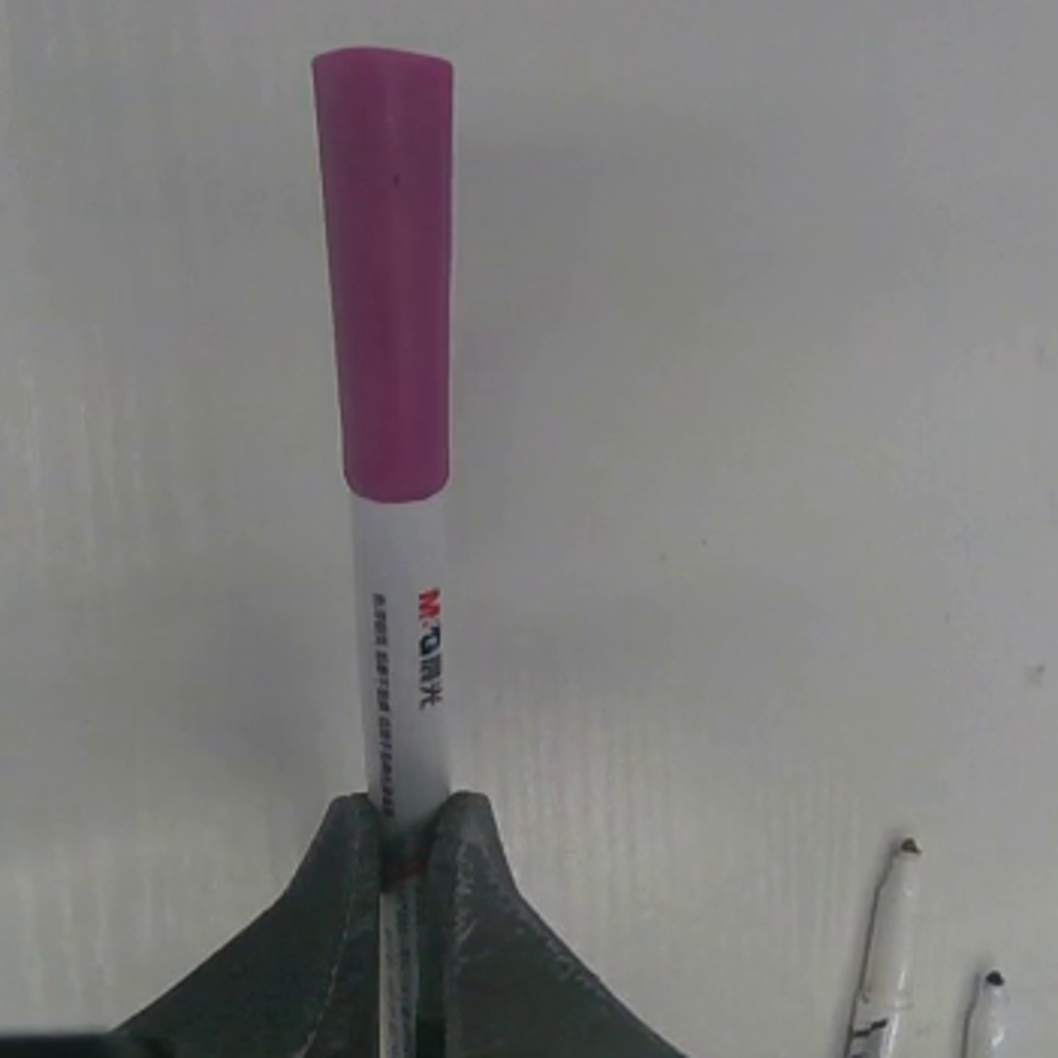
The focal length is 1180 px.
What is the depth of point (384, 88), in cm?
9.6
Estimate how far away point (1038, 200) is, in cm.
20.2
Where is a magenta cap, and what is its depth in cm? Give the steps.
Pixel: (384, 100)
Edges: (382, 49), (382, 501)
Size in pixels = 501 - 49 = 452 px
Real size ≈ 4.0 cm
Distance = focal length * real size / size in pixels = 1180 * 4.0 / 452 = 10.4 cm
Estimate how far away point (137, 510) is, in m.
0.164
